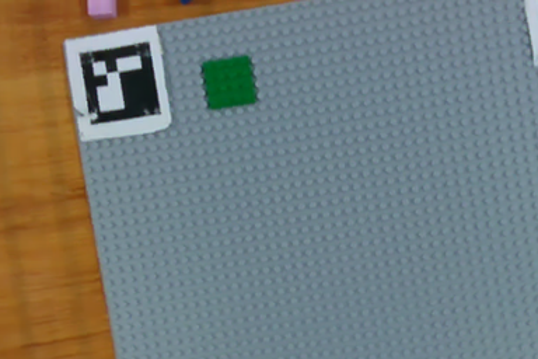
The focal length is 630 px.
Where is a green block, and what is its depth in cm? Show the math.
Position in the image: (229, 79)
Edges: (204, 86), (254, 78)
Span in the image = sqrt((254 - 204)**2 + (86 - 78)**2) = 51 px
Physical span ~ 3.5 cm
Distance = focal length * physical span / span in the image = 630 * 3.5 / 51 = 43.2 cm
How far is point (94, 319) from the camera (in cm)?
45.0
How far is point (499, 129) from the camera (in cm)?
43.0
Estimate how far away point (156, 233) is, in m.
0.445
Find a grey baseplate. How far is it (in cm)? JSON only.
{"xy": [378, 244], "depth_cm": 43.8}
